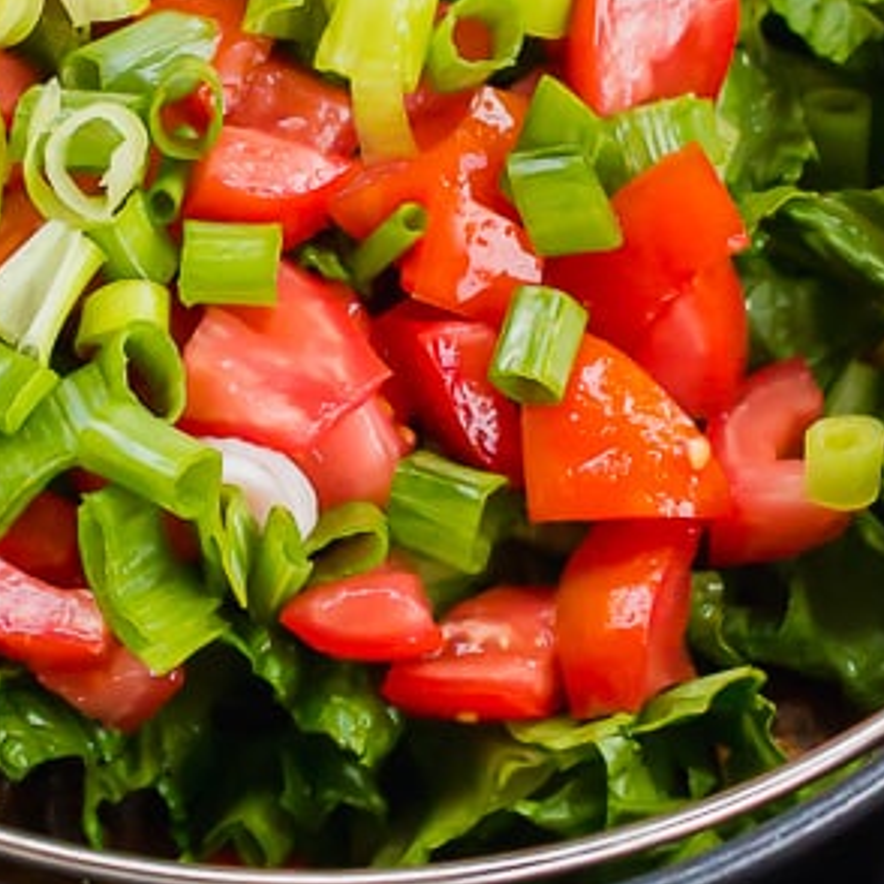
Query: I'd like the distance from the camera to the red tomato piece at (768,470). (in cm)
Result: Roughly 42.7 cm
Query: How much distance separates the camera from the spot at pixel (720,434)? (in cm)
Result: Roughly 43.0 cm
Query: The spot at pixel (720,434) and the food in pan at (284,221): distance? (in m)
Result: Roughly 0.049 m
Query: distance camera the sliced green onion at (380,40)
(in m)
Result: Roughly 0.432 m
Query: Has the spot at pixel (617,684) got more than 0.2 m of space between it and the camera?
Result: Yes
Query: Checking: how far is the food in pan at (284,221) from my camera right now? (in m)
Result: Roughly 0.429 m
